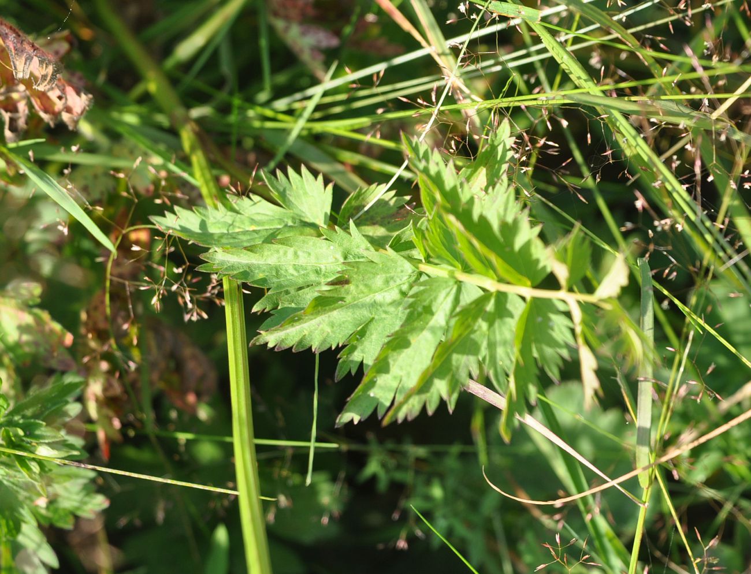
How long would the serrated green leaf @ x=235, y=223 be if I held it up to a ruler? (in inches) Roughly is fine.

2

